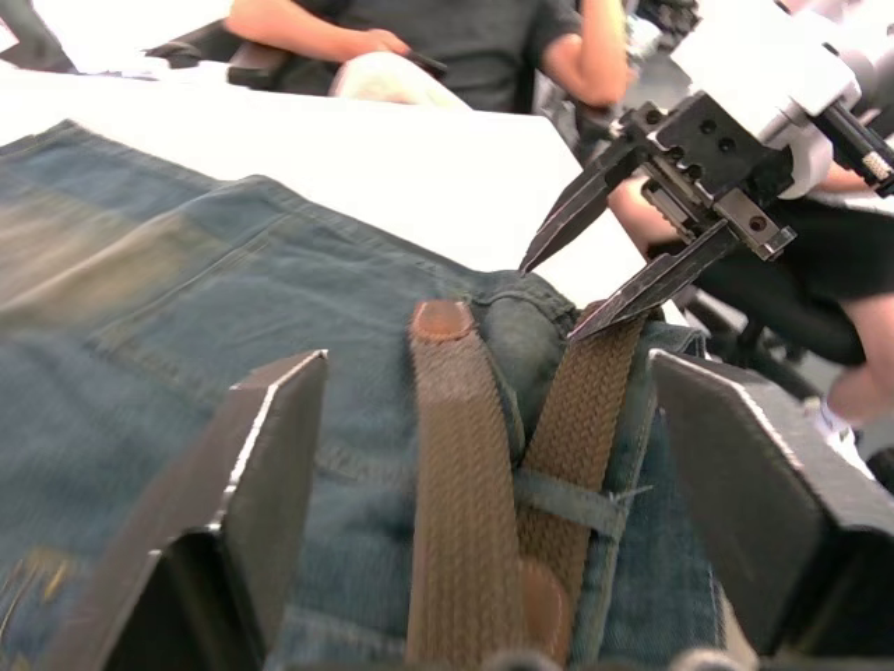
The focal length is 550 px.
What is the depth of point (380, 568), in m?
0.185
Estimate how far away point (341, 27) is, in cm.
97.9
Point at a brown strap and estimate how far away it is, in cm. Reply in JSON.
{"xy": [467, 615], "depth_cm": 15.1}
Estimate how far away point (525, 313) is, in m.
0.274
